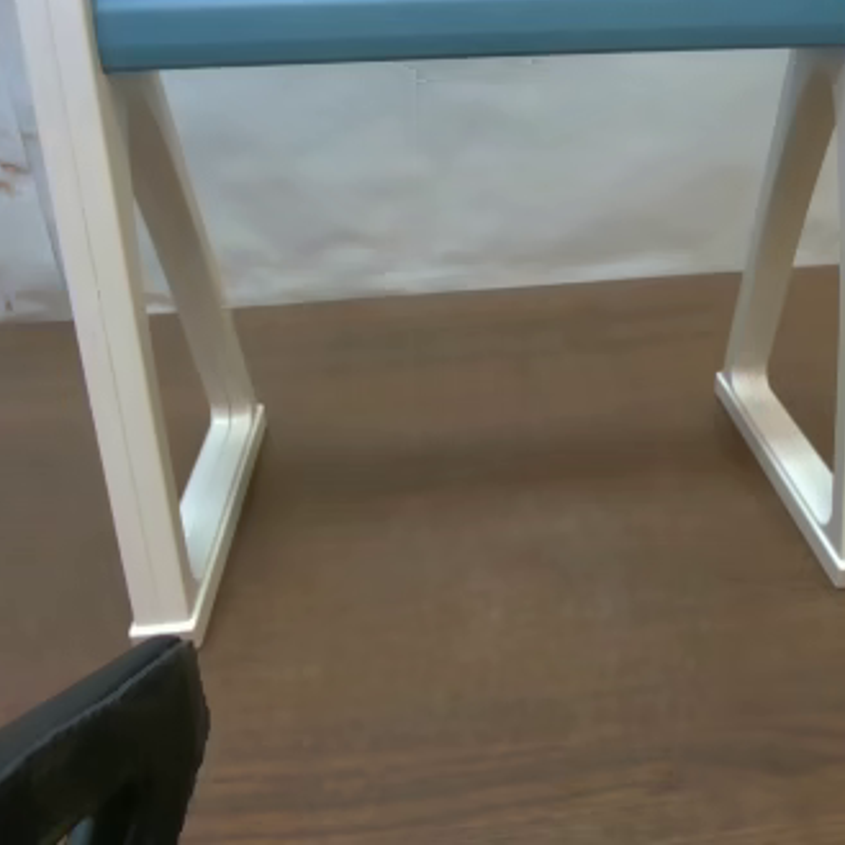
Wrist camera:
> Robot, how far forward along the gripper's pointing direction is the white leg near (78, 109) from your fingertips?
20.7 centimeters
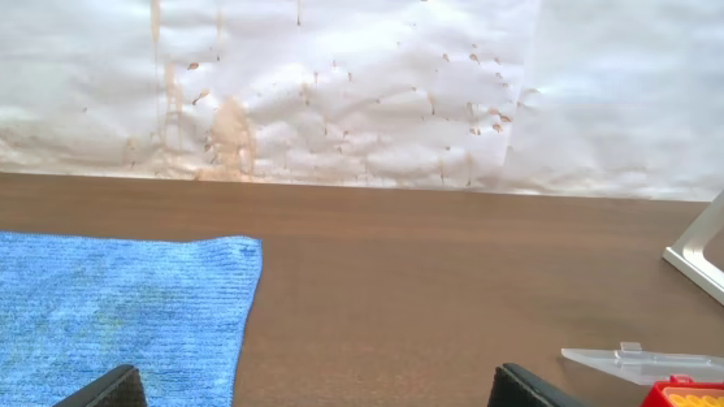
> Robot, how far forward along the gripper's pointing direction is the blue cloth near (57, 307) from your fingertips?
21.5 centimeters
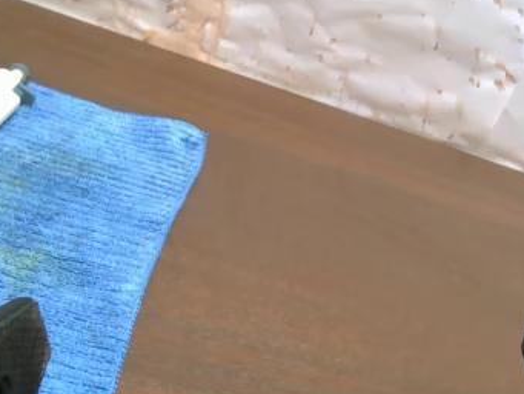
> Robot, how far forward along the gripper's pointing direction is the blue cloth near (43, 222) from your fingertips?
18.3 centimeters
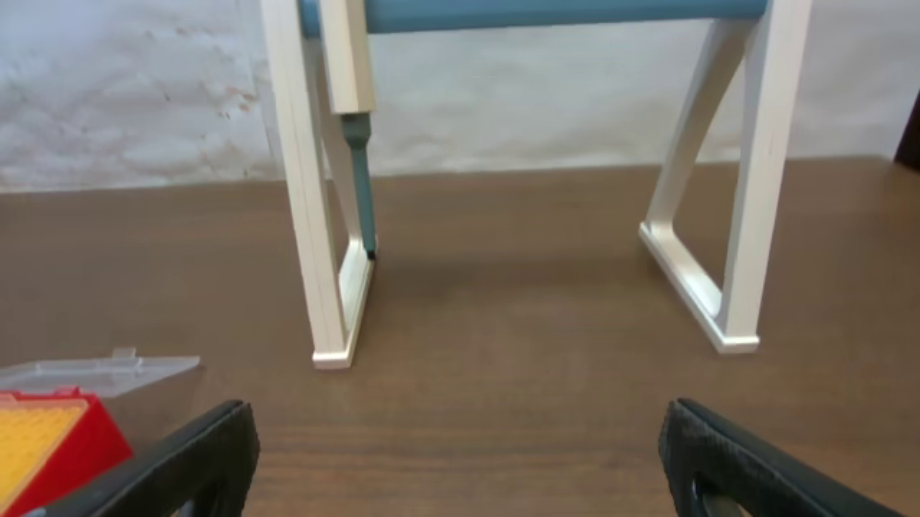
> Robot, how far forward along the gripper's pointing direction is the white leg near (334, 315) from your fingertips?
19.5 centimeters
